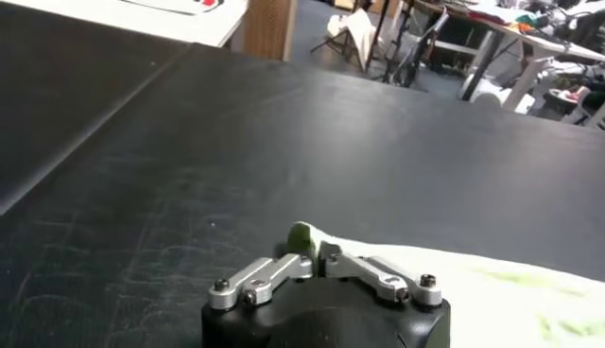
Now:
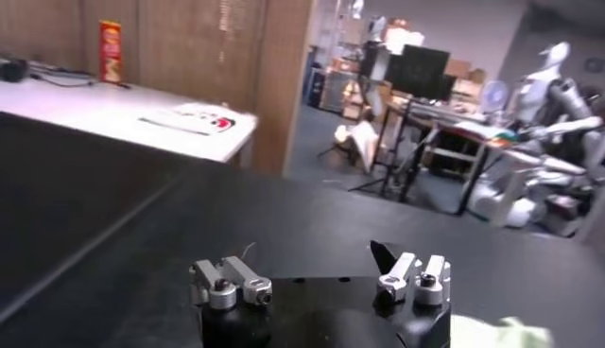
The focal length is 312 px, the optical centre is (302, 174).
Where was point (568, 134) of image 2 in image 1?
[587, 18]
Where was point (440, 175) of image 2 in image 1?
[438, 71]
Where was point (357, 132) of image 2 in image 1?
[353, 23]
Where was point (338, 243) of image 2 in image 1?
[377, 139]
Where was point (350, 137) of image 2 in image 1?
[345, 29]
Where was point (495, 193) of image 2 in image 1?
[500, 88]
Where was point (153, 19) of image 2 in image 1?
out of view
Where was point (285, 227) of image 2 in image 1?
[312, 122]
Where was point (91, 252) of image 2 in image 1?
[68, 161]
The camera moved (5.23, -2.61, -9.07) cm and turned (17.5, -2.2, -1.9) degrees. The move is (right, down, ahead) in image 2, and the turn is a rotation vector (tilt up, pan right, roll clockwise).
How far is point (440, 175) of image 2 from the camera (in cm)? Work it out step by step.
In image 1: (438, 71)
Lens distortion: small
Corrected for the turn = (438, 71) rotated by (-17.5, 2.2, 1.9) degrees = (447, 173)
Shift in x = 447 - 440 = 7 px, too small to triangulate
Depth ~ 379.2 cm
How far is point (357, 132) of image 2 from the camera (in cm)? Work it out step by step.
In image 1: (353, 23)
Lens distortion: small
Corrected for the turn = (353, 23) rotated by (-17.5, 2.2, 1.9) degrees = (363, 129)
Shift in x = 363 - 357 = 6 px, too small to triangulate
Depth ~ 328.9 cm
